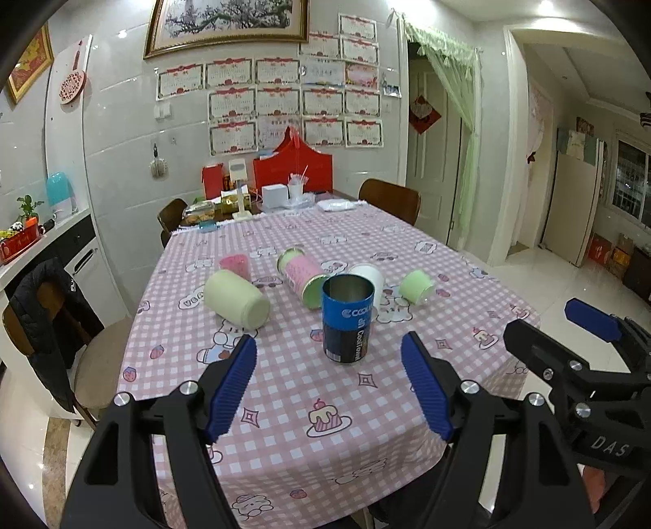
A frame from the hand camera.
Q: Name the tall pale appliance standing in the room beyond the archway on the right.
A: A refrigerator
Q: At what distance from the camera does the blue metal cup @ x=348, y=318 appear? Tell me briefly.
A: Somewhere near 294 millimeters.
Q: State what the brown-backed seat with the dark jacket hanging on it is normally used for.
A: Sitting on
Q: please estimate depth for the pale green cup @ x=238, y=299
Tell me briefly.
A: 371 millimeters, roughly.
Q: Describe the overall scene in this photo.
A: A dining table with a checked cloth stands in a tiled home interior, with several cups and containers on it, some lying on their sides. Rows of certificates hang on the wall behind it, and black robot gripper arms with blue pads reach in from the bottom and right. A doorway with a green curtain and a refrigerator are visible on the right.
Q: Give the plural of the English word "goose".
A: Geese
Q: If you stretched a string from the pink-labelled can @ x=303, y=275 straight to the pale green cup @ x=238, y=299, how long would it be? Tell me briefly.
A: ~122 millimeters
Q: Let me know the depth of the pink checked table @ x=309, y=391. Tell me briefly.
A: Its depth is about 300 millimeters.
